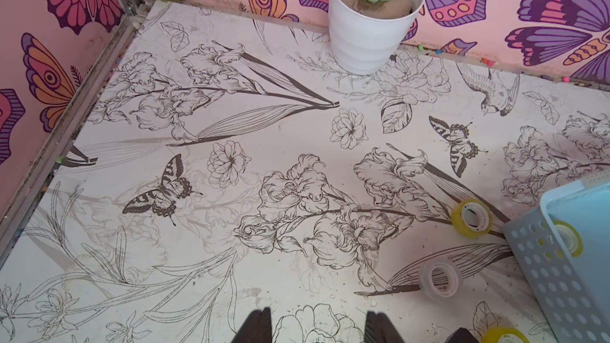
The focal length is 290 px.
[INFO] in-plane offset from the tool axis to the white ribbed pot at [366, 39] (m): right by 0.06, up by 0.05
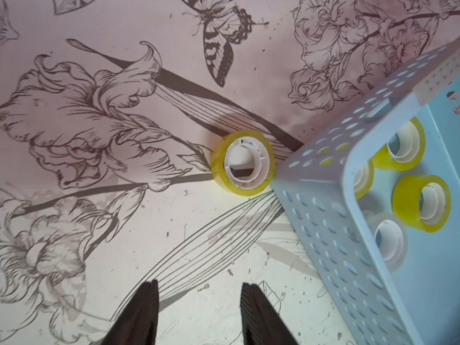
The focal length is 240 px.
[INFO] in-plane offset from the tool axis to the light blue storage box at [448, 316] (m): right by 0.26, down by 0.16
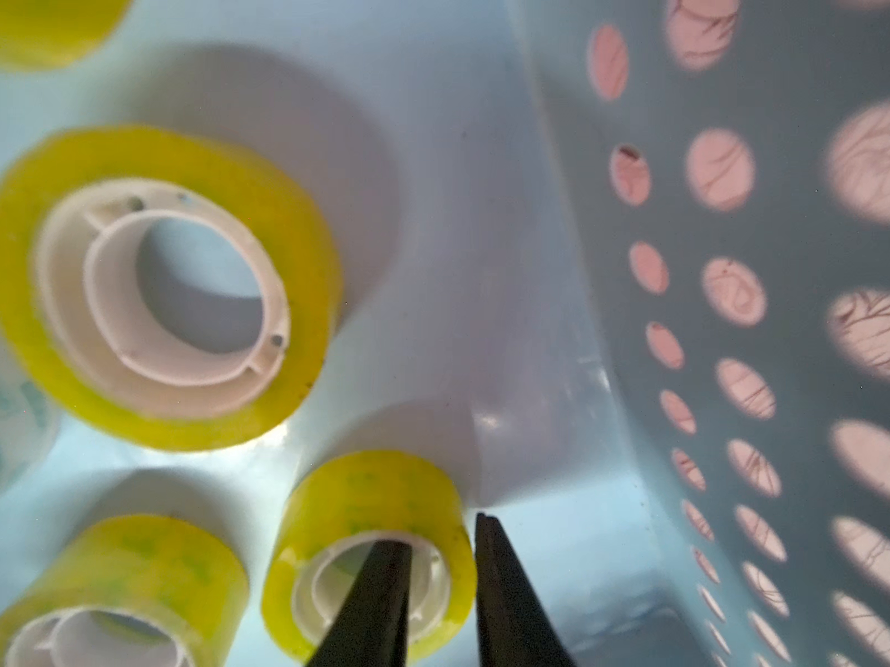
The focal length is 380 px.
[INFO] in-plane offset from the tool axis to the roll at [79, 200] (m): left by 0.05, up by 0.08
